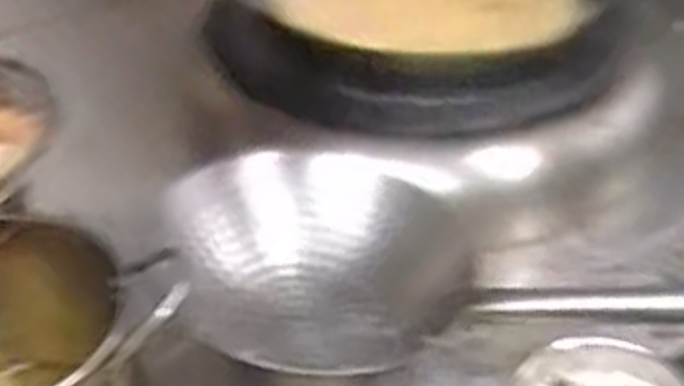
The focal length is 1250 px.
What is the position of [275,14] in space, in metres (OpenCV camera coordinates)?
(-0.074, -0.200, 1.399)

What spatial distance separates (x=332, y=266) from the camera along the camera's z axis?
46.57 inches

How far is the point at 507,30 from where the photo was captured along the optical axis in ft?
4.860

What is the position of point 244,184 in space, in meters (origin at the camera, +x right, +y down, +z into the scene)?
(-0.095, -0.009, 1.222)

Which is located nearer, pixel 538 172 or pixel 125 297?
pixel 125 297

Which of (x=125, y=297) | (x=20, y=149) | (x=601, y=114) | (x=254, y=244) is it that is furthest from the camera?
(x=601, y=114)

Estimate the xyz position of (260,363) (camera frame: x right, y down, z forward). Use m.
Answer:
(-0.072, 0.150, 1.098)

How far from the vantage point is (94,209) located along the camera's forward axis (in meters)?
1.409

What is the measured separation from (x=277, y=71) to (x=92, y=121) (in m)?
0.241

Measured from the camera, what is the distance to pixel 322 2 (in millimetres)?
1438

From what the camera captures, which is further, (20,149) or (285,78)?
(285,78)

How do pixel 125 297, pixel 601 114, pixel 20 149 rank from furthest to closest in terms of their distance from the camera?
pixel 601 114, pixel 20 149, pixel 125 297

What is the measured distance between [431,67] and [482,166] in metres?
0.122

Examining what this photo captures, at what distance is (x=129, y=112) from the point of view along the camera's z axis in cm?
146.9

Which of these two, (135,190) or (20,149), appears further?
(135,190)

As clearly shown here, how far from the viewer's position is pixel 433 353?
1.080 meters

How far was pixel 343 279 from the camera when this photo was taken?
3.861 ft

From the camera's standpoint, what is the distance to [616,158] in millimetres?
1374

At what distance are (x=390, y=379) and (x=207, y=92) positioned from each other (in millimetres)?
485

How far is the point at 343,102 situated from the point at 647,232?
35.1cm

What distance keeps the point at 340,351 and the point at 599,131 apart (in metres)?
0.393

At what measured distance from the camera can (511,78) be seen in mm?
1299

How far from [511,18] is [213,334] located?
576mm
